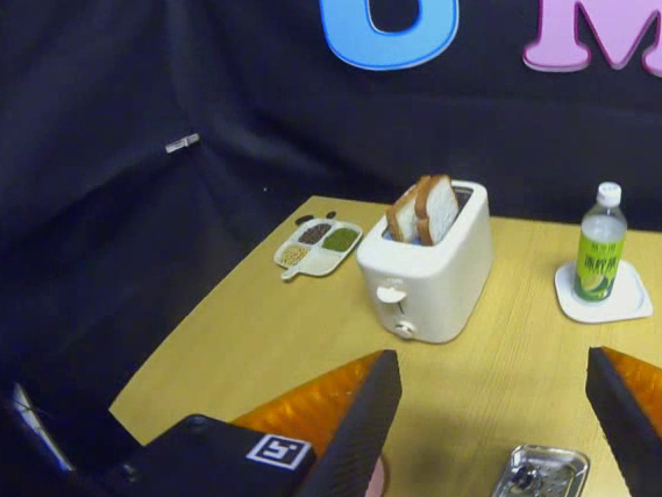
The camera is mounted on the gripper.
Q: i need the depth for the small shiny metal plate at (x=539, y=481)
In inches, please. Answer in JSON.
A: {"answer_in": 10.5}
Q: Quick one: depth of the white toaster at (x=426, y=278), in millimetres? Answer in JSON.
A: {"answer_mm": 415}
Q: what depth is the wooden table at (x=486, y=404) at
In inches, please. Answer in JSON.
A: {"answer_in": 15.5}
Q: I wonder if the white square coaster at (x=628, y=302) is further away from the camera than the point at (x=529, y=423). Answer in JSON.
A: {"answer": true}
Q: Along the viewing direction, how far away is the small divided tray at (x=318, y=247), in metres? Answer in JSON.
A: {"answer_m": 0.789}
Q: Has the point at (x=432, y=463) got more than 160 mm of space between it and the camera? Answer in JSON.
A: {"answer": true}
